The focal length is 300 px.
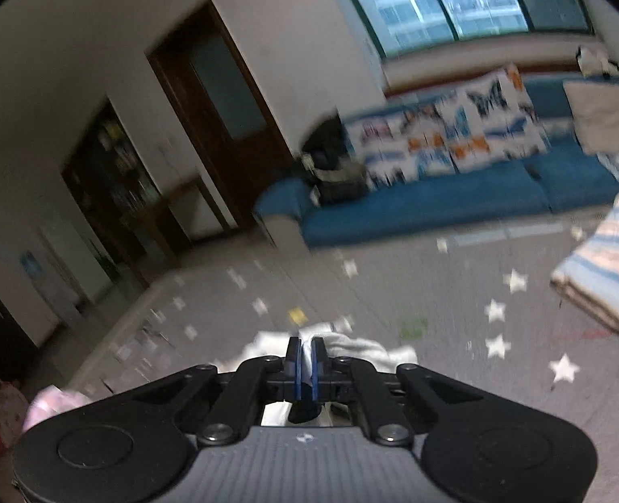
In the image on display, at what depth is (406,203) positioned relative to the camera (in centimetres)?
123.4

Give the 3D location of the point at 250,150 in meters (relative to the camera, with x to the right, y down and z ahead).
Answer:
(-0.498, -0.867, 2.425)

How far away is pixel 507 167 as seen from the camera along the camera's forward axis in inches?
45.06

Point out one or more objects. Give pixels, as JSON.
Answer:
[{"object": "white cloth", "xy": [361, 347]}]

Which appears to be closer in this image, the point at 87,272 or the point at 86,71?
the point at 86,71

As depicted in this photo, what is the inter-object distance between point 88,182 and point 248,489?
15.719ft

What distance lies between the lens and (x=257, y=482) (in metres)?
0.04

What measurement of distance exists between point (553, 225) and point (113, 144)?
151.57 inches

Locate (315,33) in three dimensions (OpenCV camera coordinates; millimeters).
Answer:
(44, -1416, 1556)

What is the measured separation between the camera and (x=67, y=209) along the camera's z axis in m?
3.67

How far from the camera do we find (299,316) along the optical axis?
374mm

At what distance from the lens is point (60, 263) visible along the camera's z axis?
332.5cm

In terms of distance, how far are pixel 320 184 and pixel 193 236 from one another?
2.15 meters

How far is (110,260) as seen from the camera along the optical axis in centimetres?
419.2

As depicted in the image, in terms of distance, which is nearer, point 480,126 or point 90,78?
point 480,126

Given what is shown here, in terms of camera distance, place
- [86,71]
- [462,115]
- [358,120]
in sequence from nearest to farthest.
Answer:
[462,115] < [358,120] < [86,71]

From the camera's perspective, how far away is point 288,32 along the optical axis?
5.194 feet

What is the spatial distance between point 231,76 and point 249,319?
2391 millimetres
